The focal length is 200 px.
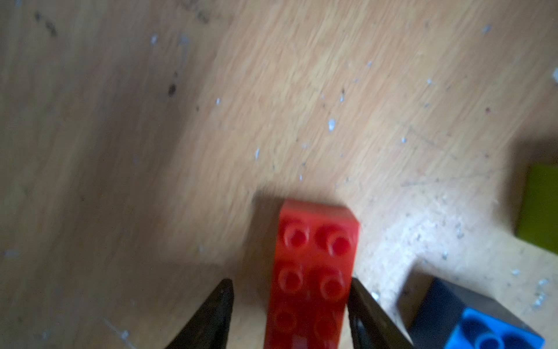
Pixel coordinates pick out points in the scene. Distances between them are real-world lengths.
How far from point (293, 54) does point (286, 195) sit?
0.193 feet

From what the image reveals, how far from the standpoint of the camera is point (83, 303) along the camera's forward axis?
0.354 feet

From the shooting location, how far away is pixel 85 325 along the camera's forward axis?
0.11 metres

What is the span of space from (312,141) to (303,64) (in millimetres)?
31

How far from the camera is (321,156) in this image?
0.295ft

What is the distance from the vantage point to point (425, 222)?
0.09m

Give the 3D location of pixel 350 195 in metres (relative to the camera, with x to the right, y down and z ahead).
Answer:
(0.030, 0.008, 0.091)

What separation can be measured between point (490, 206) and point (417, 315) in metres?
0.06

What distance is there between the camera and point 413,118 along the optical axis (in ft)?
0.28

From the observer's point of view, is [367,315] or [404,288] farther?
[404,288]

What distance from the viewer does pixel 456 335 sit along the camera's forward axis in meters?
0.08

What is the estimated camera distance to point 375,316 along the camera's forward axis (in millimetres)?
71

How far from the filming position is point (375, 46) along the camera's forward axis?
8.3cm

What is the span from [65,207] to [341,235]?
138 mm

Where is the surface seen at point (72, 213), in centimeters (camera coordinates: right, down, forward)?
(-11.1, 1.8, 10.2)

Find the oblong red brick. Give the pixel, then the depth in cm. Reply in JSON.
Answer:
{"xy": [311, 271], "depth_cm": 7.9}

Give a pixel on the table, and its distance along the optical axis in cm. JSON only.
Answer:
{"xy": [150, 121], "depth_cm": 9.3}

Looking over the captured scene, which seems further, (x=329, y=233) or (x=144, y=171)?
(x=144, y=171)
